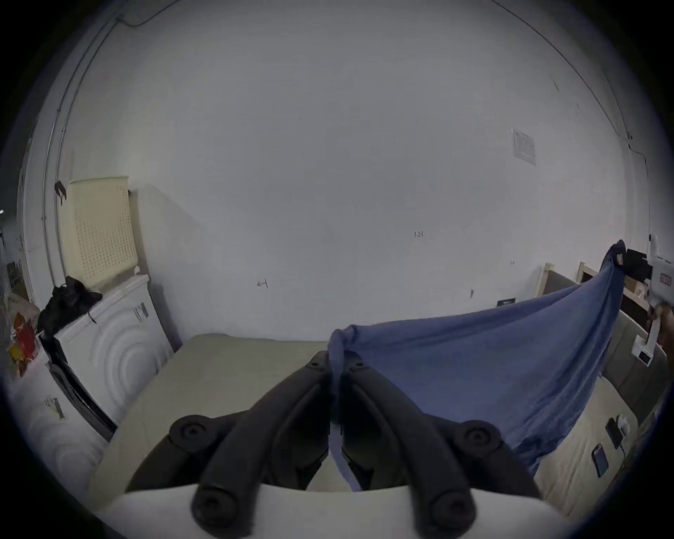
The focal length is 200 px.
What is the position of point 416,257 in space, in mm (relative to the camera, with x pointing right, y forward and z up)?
(322, 774, 52)

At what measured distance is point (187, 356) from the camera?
0.662m

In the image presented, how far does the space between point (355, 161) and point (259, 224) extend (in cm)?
42.7

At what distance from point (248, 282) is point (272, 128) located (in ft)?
2.053

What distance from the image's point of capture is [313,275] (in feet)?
2.581

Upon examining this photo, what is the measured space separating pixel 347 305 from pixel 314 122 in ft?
2.432

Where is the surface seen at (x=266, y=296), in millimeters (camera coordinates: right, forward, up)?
(-303, 813, -113)

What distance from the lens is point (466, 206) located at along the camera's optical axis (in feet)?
2.311

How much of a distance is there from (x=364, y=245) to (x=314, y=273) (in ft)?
0.739

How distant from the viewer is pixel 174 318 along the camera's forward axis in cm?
85.4

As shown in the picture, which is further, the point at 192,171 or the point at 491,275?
the point at 491,275

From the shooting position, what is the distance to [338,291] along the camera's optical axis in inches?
31.94

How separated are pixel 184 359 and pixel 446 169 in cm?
135.8

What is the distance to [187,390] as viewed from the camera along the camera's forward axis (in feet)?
1.641

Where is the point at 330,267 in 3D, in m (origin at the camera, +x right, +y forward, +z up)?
(-0.029, 0.778, 0.011)

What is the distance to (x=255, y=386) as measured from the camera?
22.96 inches

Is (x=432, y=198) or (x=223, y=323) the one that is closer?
(x=432, y=198)

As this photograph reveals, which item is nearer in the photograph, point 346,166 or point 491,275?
point 346,166

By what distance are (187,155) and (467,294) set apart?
4.710ft

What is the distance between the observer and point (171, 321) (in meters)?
0.860

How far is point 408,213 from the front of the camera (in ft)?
2.344
